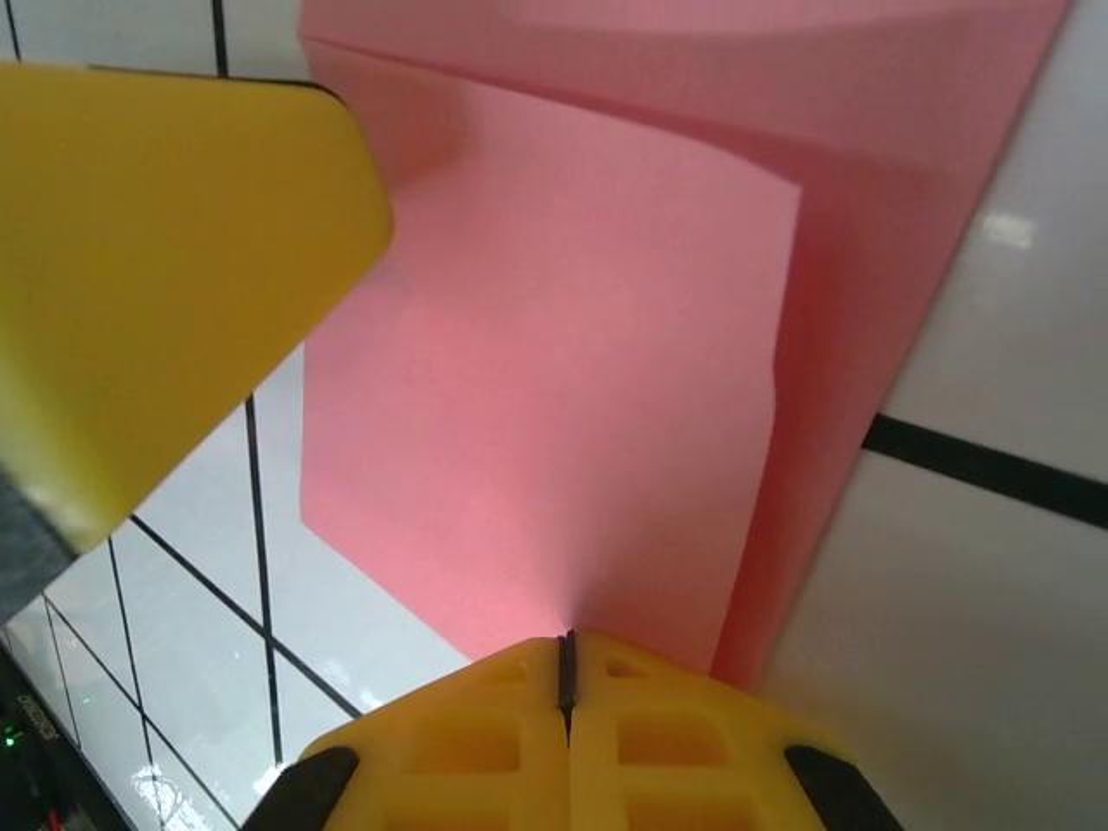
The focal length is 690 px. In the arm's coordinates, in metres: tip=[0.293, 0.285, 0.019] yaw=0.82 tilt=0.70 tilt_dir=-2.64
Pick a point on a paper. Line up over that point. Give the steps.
Paper: at (554, 399)
Going straight down, the gripper lands at: (601, 649)
Offset right in the image ~ -0.007 m
Offset up in the image ~ 0.036 m
Image right, in the arm's axes = (cos(yaw), sin(yaw)) = (cos(0.82), sin(0.82)) = (0.682, 0.731)
Image up, in the arm's axes = (-sin(yaw), cos(yaw)) = (-0.731, 0.682)
Move = offset right * image right + offset up * image up = -0.007 * (0.682, 0.731) + 0.036 * (-0.731, 0.682) = (-0.031, 0.019) m
Goal = tip + move = (0.293, 0.285) + (-0.031, 0.019) = (0.262, 0.304) m
Length of the move = sqrt((-0.031)**2 + 0.019**2) = 0.036 m
Already lined up (within 0.02 m)? 0.036 >= 0.02, so no
